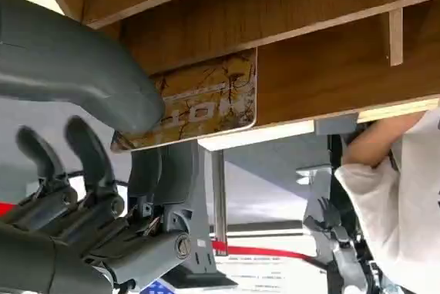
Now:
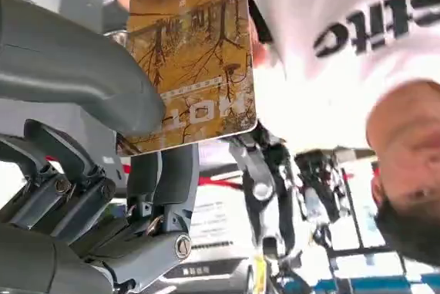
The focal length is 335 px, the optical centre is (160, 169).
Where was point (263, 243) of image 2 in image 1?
out of view
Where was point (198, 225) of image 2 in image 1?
[251, 278]
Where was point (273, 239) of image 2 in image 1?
out of view
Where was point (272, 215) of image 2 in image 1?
out of view
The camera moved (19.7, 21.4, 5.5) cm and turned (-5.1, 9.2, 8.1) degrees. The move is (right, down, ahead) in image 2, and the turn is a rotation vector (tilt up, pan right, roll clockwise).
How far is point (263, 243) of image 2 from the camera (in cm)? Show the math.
In image 1: out of view, so can't triangulate
Estimated depth: about 163.5 cm
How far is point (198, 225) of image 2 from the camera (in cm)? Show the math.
In image 1: (251, 278)
Lens distortion: small
Without the rotation = (251, 278) rotated by (5.1, -9.2, -8.1) degrees = (205, 234)
Shift in y = 234 - 225 = 9 px, too small to triangulate
Estimated depth: about 748.8 cm
